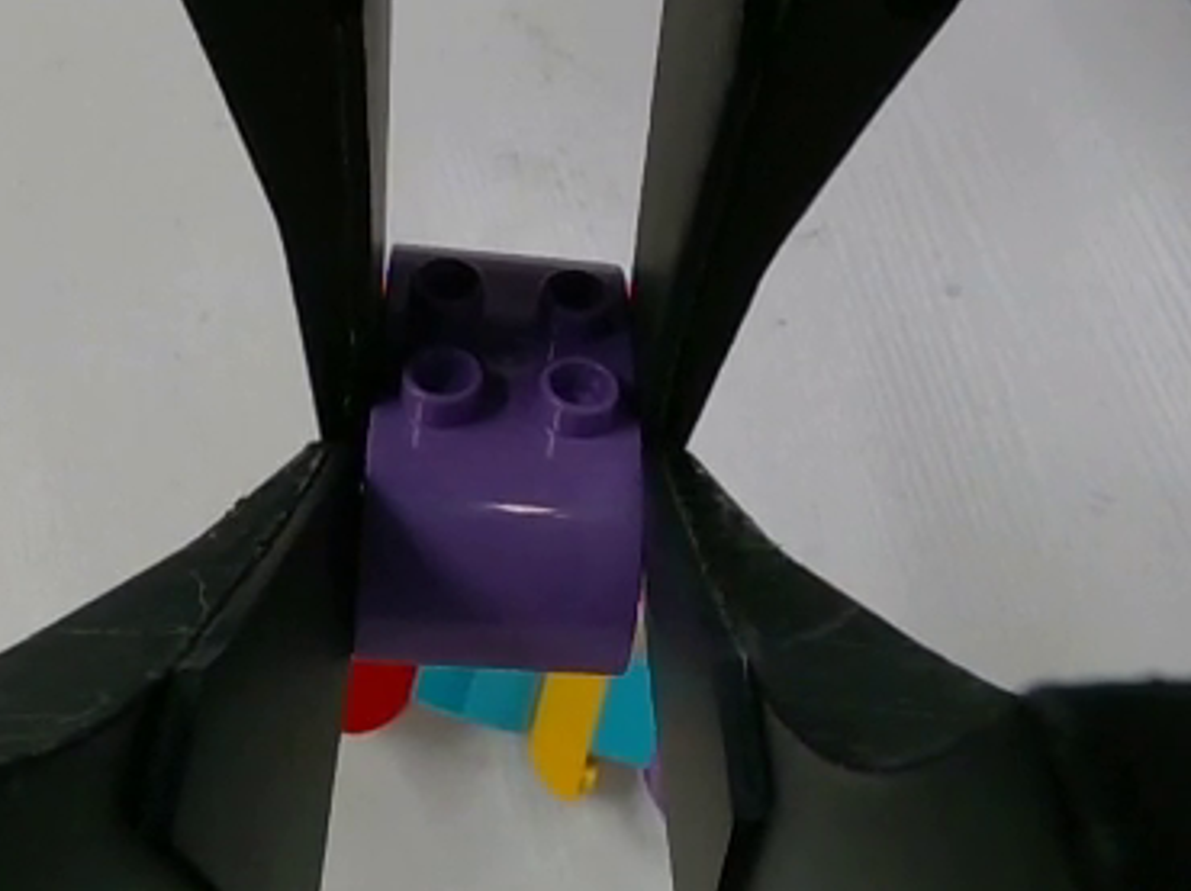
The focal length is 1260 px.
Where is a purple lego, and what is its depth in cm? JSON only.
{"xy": [503, 509], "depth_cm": 14.0}
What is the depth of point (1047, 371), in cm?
42.4
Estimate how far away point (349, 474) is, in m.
0.139
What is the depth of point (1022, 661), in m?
0.400
